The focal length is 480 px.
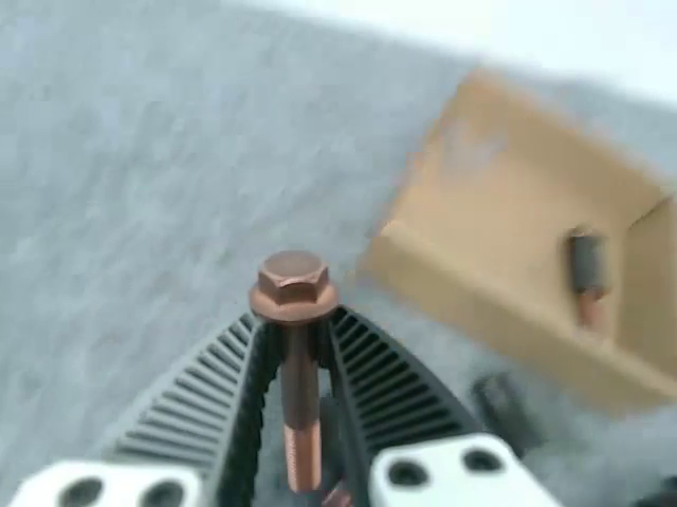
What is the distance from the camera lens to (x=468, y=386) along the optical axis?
235mm

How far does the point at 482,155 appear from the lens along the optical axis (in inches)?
13.37

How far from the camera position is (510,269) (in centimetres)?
29.6

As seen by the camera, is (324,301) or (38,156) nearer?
(324,301)

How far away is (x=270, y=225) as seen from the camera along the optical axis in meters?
0.25

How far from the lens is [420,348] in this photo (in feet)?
0.78

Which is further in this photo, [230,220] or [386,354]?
[230,220]

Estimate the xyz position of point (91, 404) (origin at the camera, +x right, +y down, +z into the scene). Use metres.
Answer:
(-0.089, 0.056, 0.179)

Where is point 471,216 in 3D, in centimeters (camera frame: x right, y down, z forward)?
(9.0, -2.3, 30.8)

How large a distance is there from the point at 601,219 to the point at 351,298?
222mm

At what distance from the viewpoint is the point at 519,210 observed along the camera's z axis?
0.33m

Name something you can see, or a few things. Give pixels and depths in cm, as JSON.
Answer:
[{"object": "bolt", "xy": [292, 317], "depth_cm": 11.1}, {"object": "box", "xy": [496, 254], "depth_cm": 29.9}, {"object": "sleeve", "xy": [500, 399], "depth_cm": 22.3}]

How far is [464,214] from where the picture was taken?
0.31 m

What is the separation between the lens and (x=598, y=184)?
1.113 ft

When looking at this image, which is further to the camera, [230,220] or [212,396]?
[230,220]

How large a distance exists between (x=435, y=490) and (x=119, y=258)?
0.587 feet

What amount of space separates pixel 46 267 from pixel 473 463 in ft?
0.61
